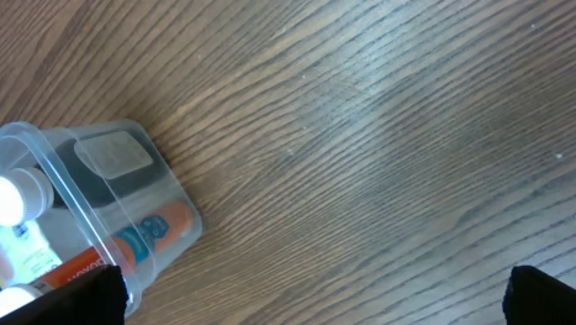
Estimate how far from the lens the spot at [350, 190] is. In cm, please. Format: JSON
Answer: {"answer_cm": 27.8}
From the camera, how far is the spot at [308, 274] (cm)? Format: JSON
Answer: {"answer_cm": 30.7}
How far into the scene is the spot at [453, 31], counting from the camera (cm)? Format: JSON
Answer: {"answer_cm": 22.8}
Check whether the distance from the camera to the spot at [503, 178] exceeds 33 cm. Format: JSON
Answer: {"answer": false}
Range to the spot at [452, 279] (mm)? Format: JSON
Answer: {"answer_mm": 269}
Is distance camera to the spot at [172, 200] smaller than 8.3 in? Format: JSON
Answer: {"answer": false}
